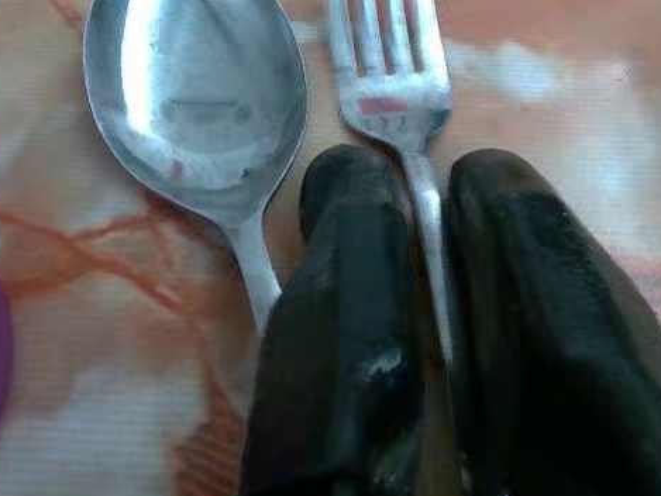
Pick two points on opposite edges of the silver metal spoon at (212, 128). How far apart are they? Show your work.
Real span ≈ 4.0 cm
Edge pixels: (143, 184), (301, 56)
Apparent span = √((301 − 143)² + (184 − 56)²) = 203 px
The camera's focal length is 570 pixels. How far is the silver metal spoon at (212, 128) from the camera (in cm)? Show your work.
Distance from the camera = focal length × real span ÷ apparent span = 570 × 4.0 ÷ 203 = 11.2 cm
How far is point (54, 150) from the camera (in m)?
0.11
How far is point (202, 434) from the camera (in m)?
0.08
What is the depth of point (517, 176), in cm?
9.6
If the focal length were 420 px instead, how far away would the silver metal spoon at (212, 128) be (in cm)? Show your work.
Distance from the camera = focal length × real span ÷ apparent span = 420 × 4.0 ÷ 203 = 8.3 cm
